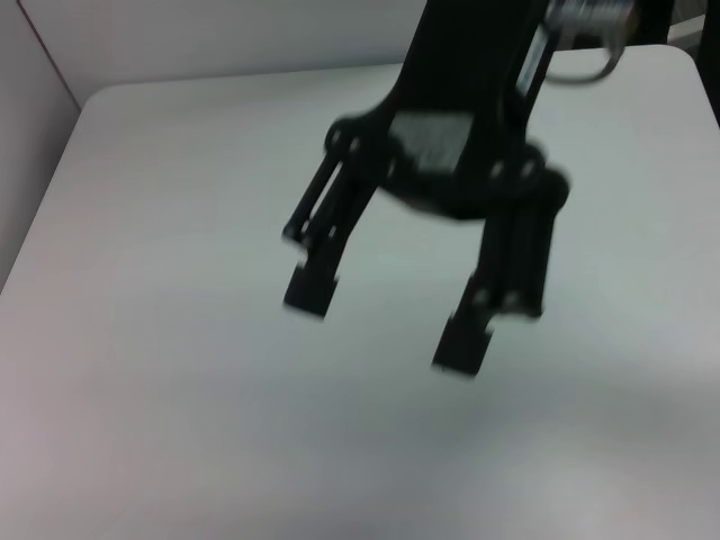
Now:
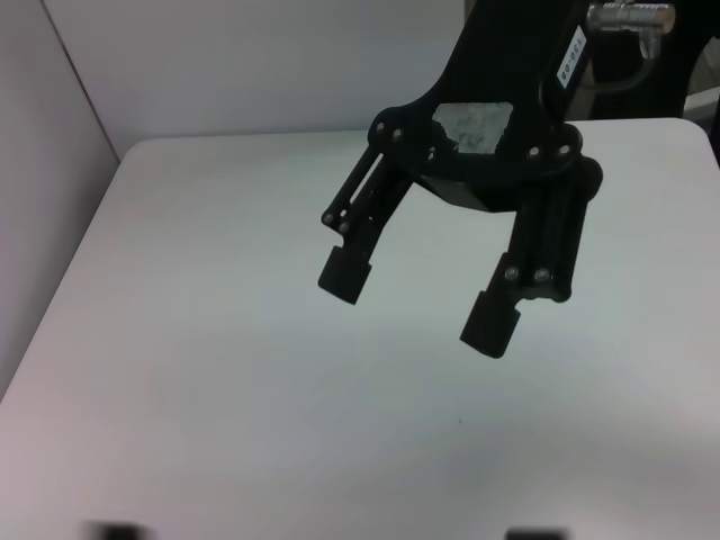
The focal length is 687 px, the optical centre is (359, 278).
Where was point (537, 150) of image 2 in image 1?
moved
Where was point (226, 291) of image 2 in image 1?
[198, 246]
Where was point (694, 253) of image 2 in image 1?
[682, 192]
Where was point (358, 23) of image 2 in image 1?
out of view
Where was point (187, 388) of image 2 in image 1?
[161, 347]
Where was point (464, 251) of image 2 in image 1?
hidden
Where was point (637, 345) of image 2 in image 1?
[623, 289]
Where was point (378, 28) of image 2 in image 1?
out of view
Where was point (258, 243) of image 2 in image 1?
[230, 194]
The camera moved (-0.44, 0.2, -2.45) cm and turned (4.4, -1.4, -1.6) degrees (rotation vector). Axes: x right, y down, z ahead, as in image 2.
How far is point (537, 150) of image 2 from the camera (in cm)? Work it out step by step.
Match in image 1: it moved, so can't triangulate
Estimated depth ≈ 28.9 cm
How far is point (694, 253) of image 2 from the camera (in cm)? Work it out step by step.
Match in image 1: (682, 192)
Lens distortion: small
Without the rotation = (682, 192) rotated by (-4.4, 1.4, 1.6) degrees = (702, 254)
Shift in x = 702 - 694 = 8 px, too small to triangulate
Estimated depth ≈ 64.9 cm
